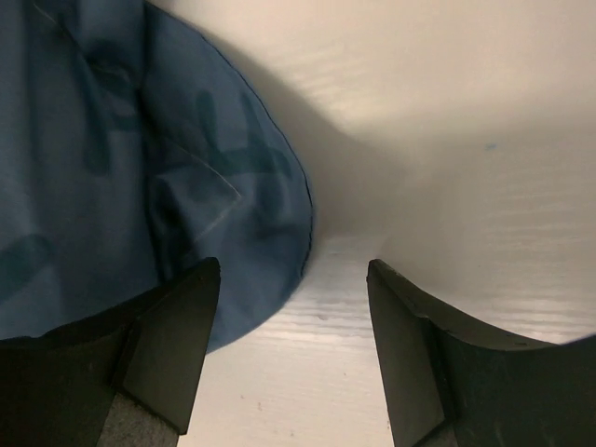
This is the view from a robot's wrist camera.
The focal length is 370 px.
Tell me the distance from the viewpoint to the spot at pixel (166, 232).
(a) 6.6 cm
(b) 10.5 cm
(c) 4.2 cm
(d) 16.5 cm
d
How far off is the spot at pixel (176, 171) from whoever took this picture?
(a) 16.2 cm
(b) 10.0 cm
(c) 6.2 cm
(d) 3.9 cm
a
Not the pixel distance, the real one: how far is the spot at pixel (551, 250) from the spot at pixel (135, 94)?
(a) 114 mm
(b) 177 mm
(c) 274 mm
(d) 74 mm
b
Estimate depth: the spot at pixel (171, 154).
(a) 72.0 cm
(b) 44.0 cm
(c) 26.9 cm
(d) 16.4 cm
d
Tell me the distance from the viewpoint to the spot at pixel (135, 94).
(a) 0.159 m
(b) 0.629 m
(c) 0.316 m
a
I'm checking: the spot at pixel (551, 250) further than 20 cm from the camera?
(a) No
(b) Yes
a
